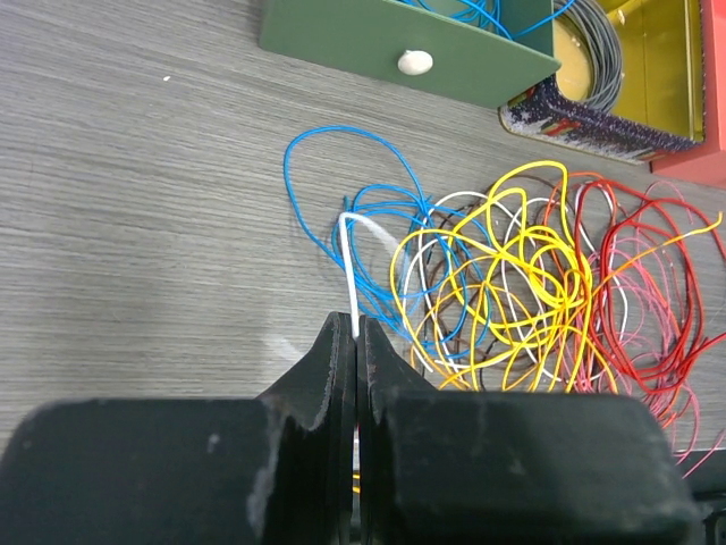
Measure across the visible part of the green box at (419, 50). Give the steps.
True size ~ 18.5 cm
Endpoints: (262, 28), (556, 70)
Size in the image = sqrt((556 - 262)**2 + (70 - 28)**2) = 297 px
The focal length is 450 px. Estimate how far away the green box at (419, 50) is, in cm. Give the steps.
Depth = focal length * true size / size in the image = 450 * 18.5 / 297 = 28.0 cm
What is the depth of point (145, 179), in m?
0.239
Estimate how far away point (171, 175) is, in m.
0.245
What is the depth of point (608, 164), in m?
0.386
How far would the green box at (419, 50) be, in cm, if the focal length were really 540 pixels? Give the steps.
Depth = focal length * true size / size in the image = 540 * 18.5 / 297 = 33.6 cm
